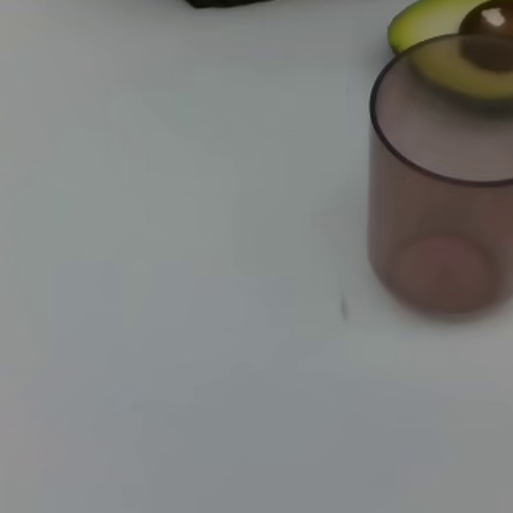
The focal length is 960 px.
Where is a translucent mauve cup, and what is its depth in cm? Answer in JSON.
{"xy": [472, 199], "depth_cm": 30.3}
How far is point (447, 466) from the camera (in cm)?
33.8
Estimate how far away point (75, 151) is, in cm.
43.3
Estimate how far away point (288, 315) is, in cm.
37.7
